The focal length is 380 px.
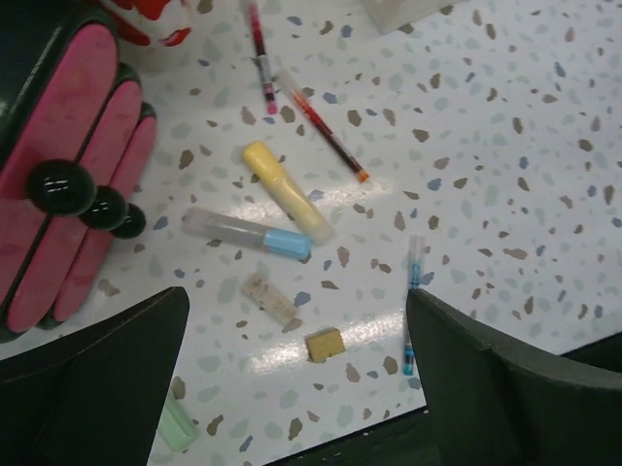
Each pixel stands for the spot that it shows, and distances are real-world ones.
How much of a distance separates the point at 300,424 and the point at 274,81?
340 mm

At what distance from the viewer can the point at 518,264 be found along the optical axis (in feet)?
1.40

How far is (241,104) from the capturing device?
0.38 m

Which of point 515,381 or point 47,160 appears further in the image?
point 47,160

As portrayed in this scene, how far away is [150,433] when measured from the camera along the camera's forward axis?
115mm

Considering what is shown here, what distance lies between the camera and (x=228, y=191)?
365mm

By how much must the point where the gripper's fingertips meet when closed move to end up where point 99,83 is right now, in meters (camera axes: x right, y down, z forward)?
(-0.117, -0.112, 0.067)

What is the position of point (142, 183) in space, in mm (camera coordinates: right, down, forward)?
(-162, -49, 349)

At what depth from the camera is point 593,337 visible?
437mm

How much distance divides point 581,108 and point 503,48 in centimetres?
12.6

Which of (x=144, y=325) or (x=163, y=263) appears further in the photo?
(x=163, y=263)

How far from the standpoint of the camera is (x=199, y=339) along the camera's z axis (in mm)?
345

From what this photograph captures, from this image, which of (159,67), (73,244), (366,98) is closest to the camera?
(73,244)

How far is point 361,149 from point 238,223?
151 mm

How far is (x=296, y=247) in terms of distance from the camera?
35.8 cm

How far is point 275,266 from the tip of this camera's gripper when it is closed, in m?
0.22

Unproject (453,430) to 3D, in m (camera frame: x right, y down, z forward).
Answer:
(0.037, 0.052, 0.101)

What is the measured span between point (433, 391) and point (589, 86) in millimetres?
531

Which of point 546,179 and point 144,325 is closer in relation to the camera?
point 144,325

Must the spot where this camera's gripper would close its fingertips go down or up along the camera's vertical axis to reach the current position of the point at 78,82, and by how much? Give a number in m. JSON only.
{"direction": "up", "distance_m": 0.105}

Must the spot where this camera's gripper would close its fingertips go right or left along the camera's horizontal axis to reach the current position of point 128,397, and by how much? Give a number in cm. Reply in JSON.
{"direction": "left", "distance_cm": 4.3}

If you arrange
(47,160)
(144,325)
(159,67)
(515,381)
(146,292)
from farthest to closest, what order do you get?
(159,67), (146,292), (47,160), (144,325), (515,381)

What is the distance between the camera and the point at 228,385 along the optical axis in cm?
34.6

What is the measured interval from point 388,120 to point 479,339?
352 millimetres

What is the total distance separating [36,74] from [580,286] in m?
0.53

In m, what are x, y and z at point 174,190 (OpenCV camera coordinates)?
(-0.134, -0.043, 0.354)

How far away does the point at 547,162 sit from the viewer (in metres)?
0.45
